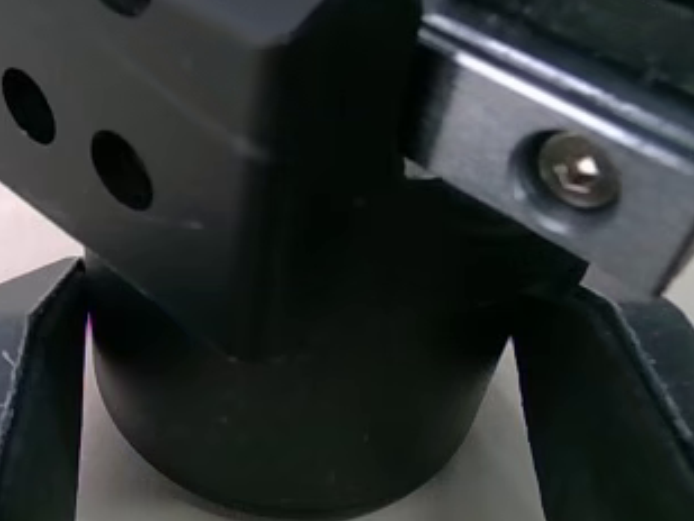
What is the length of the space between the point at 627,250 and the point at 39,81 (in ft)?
0.141

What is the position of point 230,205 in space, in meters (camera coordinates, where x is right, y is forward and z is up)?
(-0.008, 0.058, 0.004)

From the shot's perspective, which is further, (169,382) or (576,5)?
(169,382)

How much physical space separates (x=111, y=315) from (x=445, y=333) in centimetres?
3.2

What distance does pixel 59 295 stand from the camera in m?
0.079

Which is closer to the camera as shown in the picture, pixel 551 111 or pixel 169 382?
pixel 551 111

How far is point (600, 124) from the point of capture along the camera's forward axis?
0.186ft

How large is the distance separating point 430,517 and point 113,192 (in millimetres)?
59

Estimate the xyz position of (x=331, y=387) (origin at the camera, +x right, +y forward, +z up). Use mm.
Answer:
(-2, 82, -12)

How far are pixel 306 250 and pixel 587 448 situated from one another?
0.035m

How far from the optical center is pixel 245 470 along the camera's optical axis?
8.8 cm

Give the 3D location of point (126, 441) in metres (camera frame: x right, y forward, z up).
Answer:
(-0.024, 0.096, -0.020)

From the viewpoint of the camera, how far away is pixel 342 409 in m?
0.085

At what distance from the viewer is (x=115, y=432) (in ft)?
0.316

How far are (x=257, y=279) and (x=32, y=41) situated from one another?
25 millimetres

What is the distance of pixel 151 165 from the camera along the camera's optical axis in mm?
60

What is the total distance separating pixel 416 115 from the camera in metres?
0.062

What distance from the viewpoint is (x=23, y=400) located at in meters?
0.065

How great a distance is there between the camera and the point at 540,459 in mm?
89

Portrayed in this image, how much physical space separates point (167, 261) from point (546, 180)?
27mm
